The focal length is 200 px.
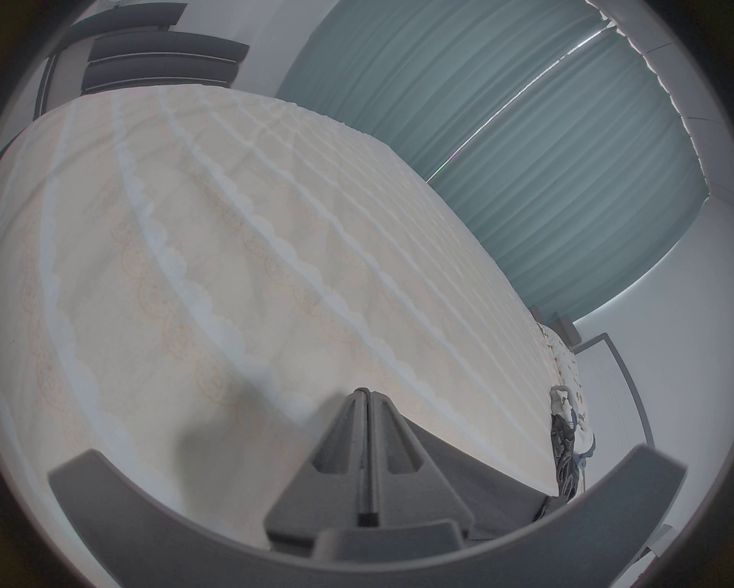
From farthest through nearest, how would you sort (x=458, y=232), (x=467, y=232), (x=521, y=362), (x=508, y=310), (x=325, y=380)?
(x=467, y=232)
(x=458, y=232)
(x=508, y=310)
(x=521, y=362)
(x=325, y=380)

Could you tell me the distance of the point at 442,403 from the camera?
0.542 feet

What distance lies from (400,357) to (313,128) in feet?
1.707

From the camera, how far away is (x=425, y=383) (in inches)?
6.52

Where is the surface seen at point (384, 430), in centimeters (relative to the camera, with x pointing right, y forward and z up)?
(0.7, 6.6, -5.2)

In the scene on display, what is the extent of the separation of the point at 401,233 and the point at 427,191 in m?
0.654

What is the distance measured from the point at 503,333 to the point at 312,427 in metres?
0.476

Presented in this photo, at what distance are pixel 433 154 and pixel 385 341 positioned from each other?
4.862ft

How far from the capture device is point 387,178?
47.2 centimetres

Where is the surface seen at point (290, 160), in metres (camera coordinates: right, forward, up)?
(-0.103, 0.228, 0.182)

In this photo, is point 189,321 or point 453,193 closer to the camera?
point 189,321

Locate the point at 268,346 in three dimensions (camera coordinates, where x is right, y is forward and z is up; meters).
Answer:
(-0.056, 0.104, -0.030)

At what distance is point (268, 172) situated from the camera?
7.29 inches

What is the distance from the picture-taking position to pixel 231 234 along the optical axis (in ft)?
0.406

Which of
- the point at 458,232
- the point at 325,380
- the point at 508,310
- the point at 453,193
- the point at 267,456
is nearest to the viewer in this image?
the point at 267,456

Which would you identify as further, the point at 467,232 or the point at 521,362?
the point at 467,232

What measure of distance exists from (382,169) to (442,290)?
421 mm

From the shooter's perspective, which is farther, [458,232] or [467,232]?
[467,232]

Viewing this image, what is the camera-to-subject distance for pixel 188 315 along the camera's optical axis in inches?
3.28

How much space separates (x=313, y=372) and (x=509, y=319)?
0.637 metres

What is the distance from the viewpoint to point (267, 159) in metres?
0.197

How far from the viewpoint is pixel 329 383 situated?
0.379ft

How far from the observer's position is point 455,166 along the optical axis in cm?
114.1
